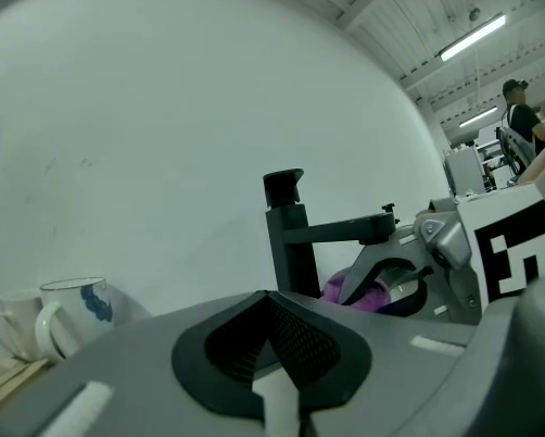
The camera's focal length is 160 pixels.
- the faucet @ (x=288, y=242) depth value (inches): 7.3
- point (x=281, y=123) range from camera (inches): 12.2
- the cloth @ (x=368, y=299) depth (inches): 6.0
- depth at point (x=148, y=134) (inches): 7.5
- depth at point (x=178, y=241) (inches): 7.6
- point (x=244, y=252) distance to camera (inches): 9.2
